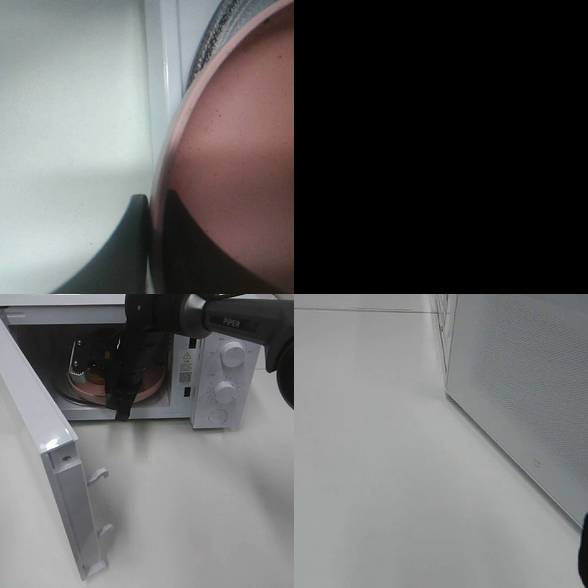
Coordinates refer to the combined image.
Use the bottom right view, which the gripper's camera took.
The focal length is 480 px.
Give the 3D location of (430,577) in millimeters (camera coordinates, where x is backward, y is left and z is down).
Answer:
(-304, 7, 88)

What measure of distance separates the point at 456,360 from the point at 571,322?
5.31 inches

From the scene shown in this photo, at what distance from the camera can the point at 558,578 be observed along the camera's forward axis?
31.3 centimetres

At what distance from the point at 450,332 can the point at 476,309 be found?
0.160 ft

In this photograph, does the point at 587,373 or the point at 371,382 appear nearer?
the point at 587,373

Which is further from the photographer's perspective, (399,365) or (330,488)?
(399,365)

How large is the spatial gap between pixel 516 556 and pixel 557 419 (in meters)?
0.10

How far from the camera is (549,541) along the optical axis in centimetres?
33.3

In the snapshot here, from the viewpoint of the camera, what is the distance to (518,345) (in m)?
0.34

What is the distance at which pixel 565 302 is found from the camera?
0.966ft

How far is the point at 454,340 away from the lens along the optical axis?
405 mm

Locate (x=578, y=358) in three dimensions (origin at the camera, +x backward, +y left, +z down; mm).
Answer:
(-298, -84, -50)

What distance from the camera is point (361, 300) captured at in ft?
1.87

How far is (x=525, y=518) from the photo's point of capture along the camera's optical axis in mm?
345

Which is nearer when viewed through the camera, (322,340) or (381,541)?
(381,541)

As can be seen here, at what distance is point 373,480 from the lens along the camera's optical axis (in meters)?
0.36

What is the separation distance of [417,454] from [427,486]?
1.30 inches
